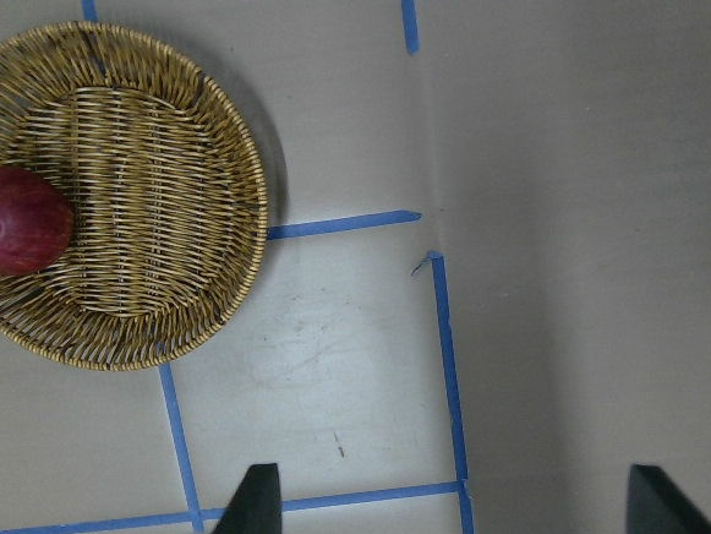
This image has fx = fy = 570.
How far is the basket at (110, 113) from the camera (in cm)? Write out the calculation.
Physical size ≈ 24.3 cm
Opposite edges: (134, 32), (134, 369)
Apparent size = 369 - 32 = 337 px
Distance = focal length × physical size / apparent size = 570 × 24.3 / 337 = 41.1 cm
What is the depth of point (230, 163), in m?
0.435
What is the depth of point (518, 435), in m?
0.486
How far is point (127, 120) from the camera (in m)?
0.436
